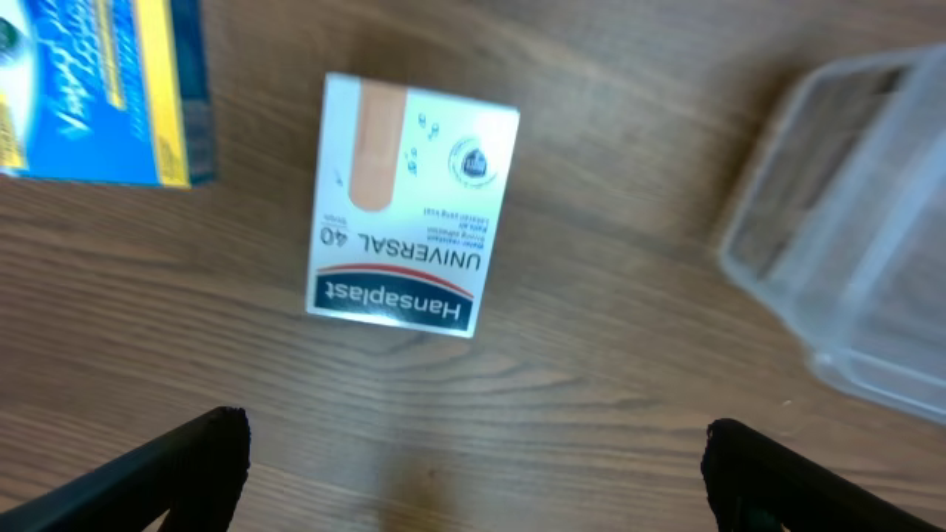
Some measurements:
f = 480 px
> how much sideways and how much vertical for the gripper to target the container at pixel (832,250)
Move 0.125 metres right and 0.005 metres up to align with the container at pixel (832,250).
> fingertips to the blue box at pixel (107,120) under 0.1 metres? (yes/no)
No
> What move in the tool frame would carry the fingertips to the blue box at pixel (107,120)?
The TCP reaches the blue box at pixel (107,120) after a tool-frame translation of 0.156 metres left, 0.039 metres up and 0.138 metres forward.
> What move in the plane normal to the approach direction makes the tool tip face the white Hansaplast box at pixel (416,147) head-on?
Move the gripper 0.024 metres left and 0.029 metres up.
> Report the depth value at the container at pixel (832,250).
Looks like 0.165 metres.
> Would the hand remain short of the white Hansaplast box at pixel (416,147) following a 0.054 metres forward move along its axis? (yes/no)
Yes
